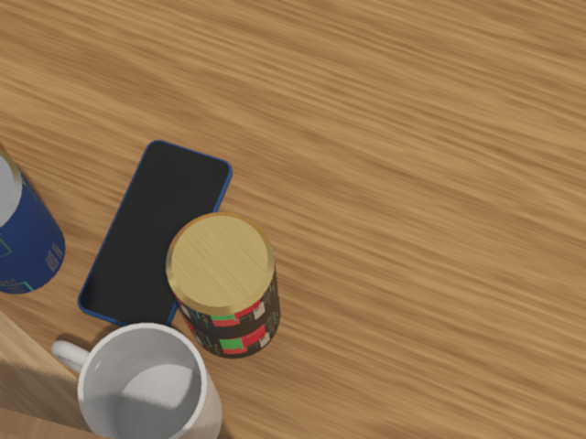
Judging by eye, the mug at (x=144, y=385) is 0.665 m from the camera.
Of the can at (x=225, y=283) and the phone at (x=148, y=233), the more remote from the camera is the phone.
Of the spot at pixel (x=161, y=243) and the spot at pixel (x=221, y=322), nearest the camera position is the spot at pixel (x=221, y=322).
Seen from the camera, the spot at pixel (x=207, y=241) lies at a depth of 0.579 m.
The z-distance from the camera to the spot at pixel (x=10, y=295) is 0.697 m.
